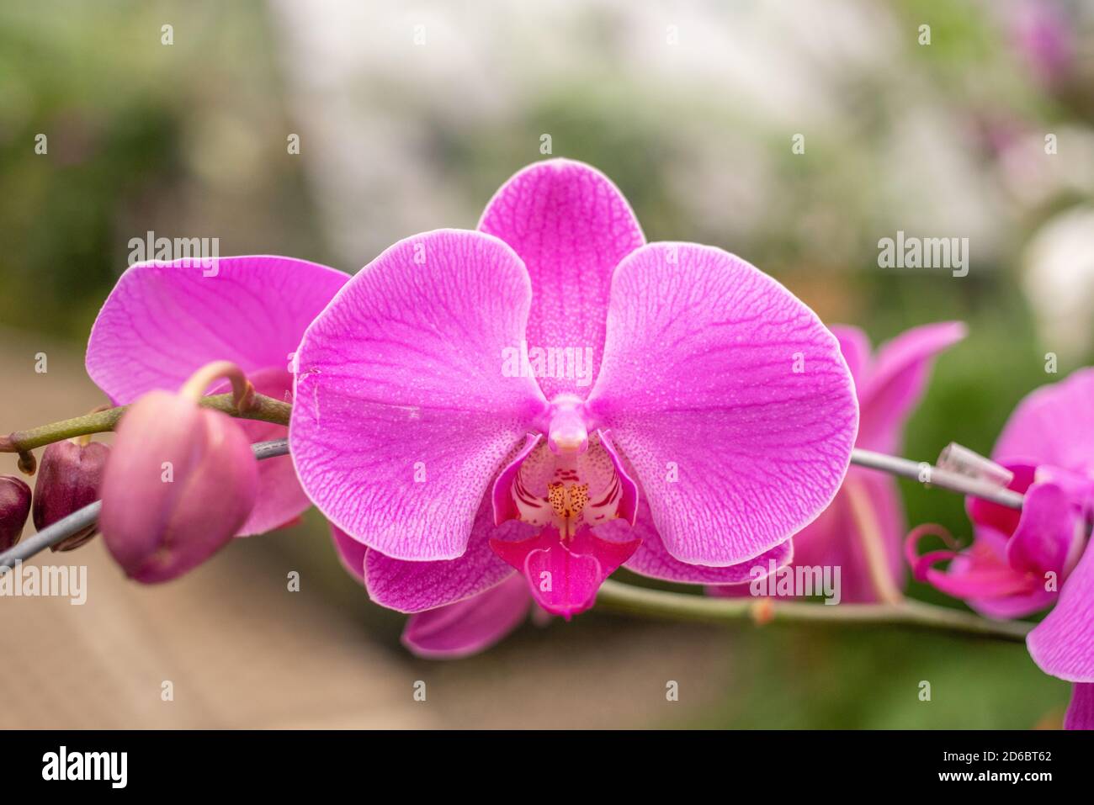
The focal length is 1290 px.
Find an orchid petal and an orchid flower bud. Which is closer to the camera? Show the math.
Orchid petal: pixel (414, 394), depth: about 23.5 cm
Orchid flower bud: pixel (174, 487), depth: about 20.6 cm
Comparison: 20.6 < 23.5
Closer: orchid flower bud
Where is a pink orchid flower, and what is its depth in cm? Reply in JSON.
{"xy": [569, 409], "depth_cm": 23.7}
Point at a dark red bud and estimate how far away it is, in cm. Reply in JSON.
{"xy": [68, 485], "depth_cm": 23.1}
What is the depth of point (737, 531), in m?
0.241
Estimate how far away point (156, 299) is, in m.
0.256
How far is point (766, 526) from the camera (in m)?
0.239
